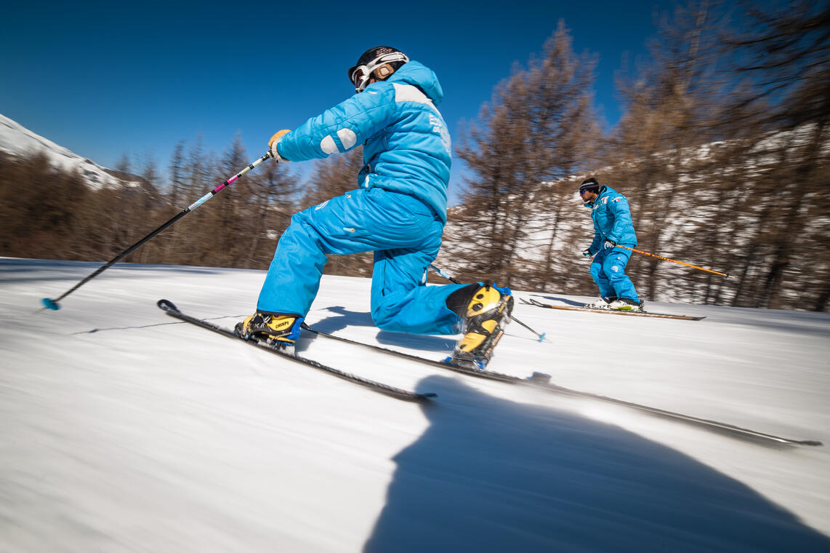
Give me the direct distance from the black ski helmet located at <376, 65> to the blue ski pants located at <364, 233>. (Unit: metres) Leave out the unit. 0.72
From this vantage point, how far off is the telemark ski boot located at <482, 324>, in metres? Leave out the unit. 1.40
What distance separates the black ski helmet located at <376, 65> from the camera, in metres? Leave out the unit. 1.62
